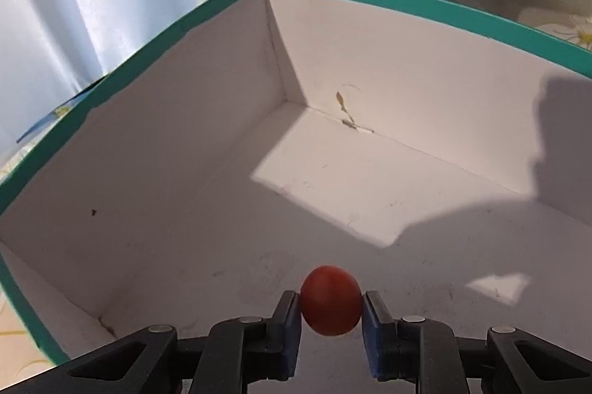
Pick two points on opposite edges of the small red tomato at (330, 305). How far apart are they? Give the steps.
Real size ≈ 2.4 cm
Opposite edges: (330, 265), (330, 336)
Apparent size = 336 - 265 = 71 px
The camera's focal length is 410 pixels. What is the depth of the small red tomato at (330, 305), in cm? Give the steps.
Depth = focal length × real size / apparent size = 410 × 2.4 / 71 = 13.9 cm
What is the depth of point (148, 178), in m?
0.22
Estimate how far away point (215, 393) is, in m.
0.07
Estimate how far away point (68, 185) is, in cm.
16.6
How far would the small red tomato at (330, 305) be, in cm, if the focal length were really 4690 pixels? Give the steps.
Depth = focal length × real size / apparent size = 4690 × 2.4 / 71 = 158.5 cm
